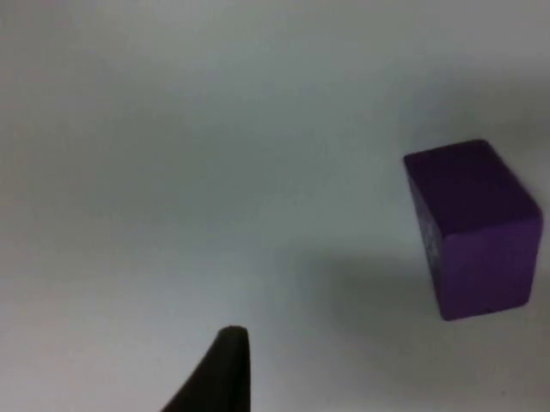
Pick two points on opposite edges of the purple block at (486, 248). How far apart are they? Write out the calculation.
Actual span: about 5.7 cm
Edge pixels: (461, 142), (502, 310)
Span in the image = sqrt((502 - 461)^2 + (310 - 142)^2) = 173 px
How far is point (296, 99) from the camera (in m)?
0.183
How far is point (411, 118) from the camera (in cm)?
18.1
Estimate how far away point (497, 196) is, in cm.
15.7
